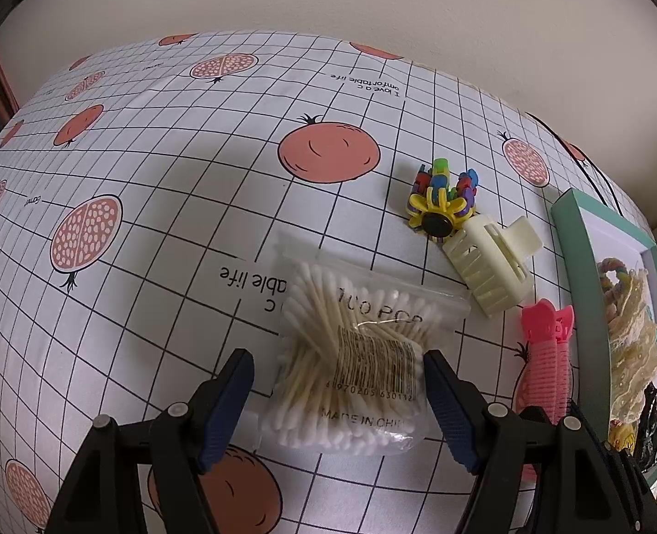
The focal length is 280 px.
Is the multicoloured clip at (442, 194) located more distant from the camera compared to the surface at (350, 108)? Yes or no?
No.
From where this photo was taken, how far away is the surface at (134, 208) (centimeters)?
Roughly 14.5 cm.
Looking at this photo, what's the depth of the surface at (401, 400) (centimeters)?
Roughly 9.6 cm.
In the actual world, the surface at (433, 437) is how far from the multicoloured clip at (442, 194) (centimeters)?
Roughly 11.9 cm.
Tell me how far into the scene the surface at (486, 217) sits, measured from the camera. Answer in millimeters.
Roughly 136 mm.
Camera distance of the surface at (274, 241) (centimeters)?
Roughly 14.5 cm.
